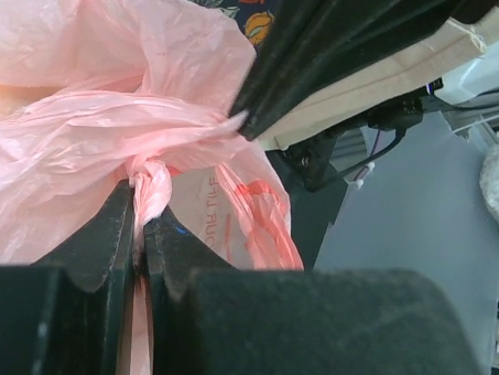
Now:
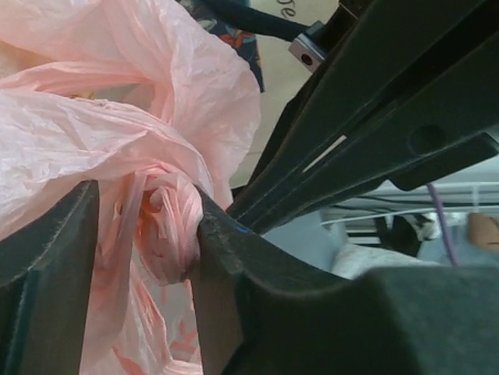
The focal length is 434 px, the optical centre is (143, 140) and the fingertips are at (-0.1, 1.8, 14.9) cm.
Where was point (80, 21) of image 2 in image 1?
[73, 42]
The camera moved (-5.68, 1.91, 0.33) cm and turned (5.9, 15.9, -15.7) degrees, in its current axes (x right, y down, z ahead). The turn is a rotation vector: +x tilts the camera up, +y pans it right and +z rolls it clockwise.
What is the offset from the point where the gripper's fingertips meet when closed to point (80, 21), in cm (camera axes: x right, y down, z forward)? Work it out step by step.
Same point in image 1: (73, 42)
Lens distortion: small
Without the rotation = (73, 42) rotated by (-5.9, -15.9, 15.7) degrees = (-29, 49)
Parallax in x = -29 - 80 = -109 px
Pixels from centre = -29 - 143 = -172 px
Depth = (focal length * move right - pixels from centre * move ahead) / parallax = (434 * (-5.68) - (-172) * 0.33) / (-109) = (-2465.12 - (-56.76)) / (-109) = -2408.36 / (-109) = 22.1 cm
Right of the camera = (x - centre x) * depth / focal length = (80 - 143) * 22.1 / 434 = -3.2 cm
Down from the camera = (y - centre y) * depth / focal length = (21 - 140) * 22.1 / 434 = -6.1 cm
From the fingertips = (right, down, depth) - fingertips = (-3.2, -6.1, 22.1) - (-0.1, 1.8, 14.9) = (-3.1, -7.9, 7.2) cm
Is that point where the fingertips would close? no
